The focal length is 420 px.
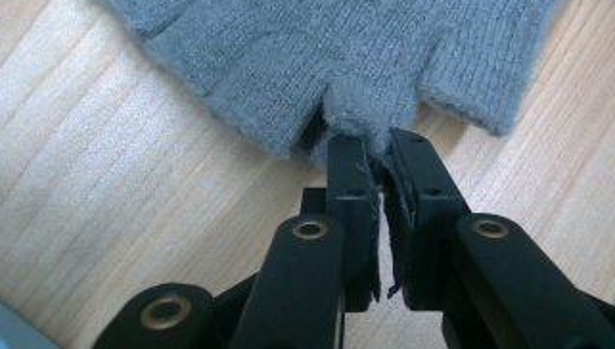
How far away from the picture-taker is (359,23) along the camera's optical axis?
0.114m

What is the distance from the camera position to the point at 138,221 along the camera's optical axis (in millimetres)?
118

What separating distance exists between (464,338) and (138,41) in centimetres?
11.5

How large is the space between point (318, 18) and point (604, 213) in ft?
0.362

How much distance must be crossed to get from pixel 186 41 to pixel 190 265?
6.3cm

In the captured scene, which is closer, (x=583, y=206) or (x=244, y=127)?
(x=244, y=127)

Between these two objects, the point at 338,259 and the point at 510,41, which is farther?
the point at 510,41

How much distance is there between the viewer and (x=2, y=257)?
114mm

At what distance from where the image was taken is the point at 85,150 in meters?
0.120

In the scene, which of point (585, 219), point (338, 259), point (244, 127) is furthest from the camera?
point (585, 219)

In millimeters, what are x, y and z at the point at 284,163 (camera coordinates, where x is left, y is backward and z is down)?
(6, -122, -3)

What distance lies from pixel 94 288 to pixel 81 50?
0.220 feet

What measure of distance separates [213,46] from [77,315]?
78 millimetres

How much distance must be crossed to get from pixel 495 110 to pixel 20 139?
0.420ft

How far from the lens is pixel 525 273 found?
6.1 centimetres

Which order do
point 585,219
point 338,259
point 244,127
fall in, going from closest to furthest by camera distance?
point 338,259
point 244,127
point 585,219

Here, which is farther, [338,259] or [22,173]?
[22,173]

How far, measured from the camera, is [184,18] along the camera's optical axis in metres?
0.123

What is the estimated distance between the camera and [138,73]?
12.5 cm

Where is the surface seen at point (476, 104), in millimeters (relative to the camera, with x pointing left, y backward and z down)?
(-44, -105, -18)

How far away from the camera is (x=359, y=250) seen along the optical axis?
0.083 meters

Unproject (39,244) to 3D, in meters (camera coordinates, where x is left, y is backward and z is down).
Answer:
(0.070, -0.115, 0.018)

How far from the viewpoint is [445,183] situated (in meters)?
0.083
